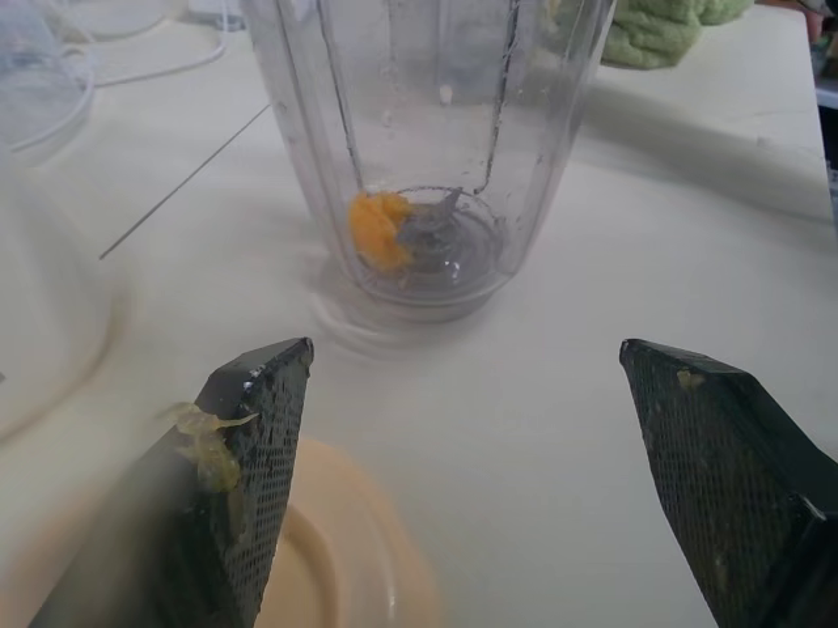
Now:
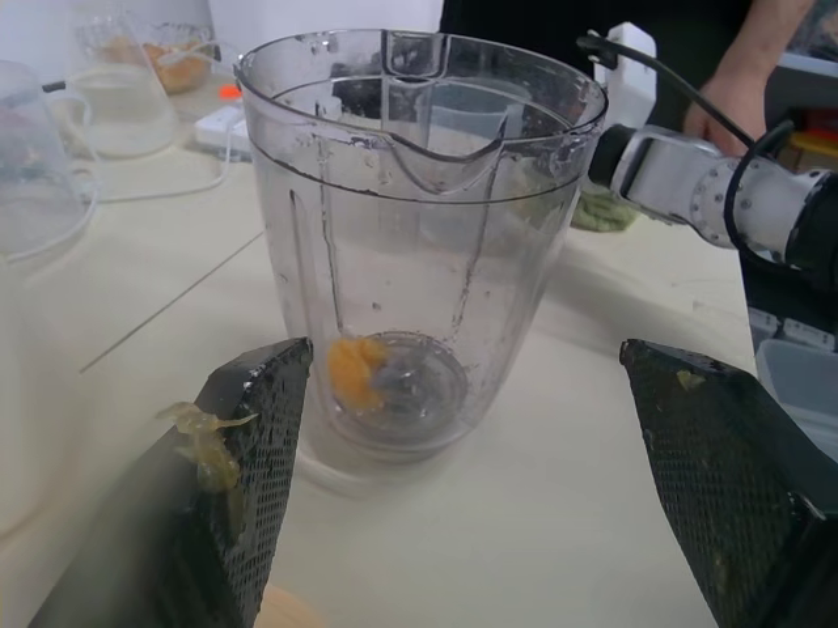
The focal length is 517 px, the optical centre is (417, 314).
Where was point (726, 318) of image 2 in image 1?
[796, 152]
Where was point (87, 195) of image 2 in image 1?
[82, 78]
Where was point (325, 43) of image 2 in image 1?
out of view
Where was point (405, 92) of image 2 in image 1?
out of view
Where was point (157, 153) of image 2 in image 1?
[152, 29]
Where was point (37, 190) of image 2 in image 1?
[27, 73]
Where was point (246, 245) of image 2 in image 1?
[255, 115]
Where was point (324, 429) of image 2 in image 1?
[350, 293]
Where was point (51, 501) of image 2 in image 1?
[88, 377]
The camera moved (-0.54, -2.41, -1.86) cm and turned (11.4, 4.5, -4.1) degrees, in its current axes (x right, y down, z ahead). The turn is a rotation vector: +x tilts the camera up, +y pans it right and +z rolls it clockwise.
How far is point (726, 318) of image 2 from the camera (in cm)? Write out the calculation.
Same point in image 1: (796, 152)
Lens distortion: too large to triangulate
Estimated depth ≈ 39.1 cm
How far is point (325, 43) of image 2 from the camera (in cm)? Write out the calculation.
Same point in image 1: out of view, so can't triangulate
Estimated depth ≈ 20.8 cm
